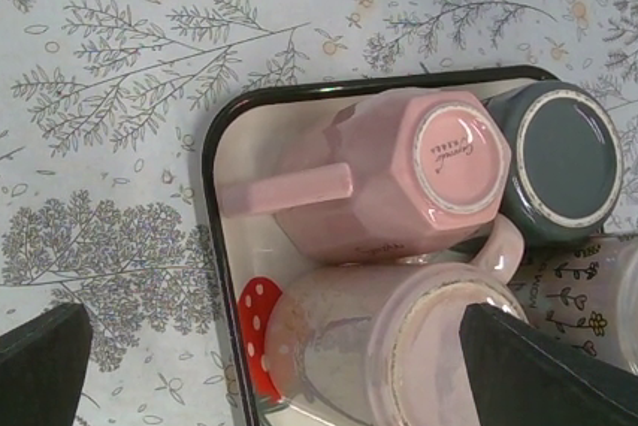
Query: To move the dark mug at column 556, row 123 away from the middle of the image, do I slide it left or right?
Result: Right
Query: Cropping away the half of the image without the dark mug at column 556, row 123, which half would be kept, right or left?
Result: Right
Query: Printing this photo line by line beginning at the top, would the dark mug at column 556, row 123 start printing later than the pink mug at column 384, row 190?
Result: No
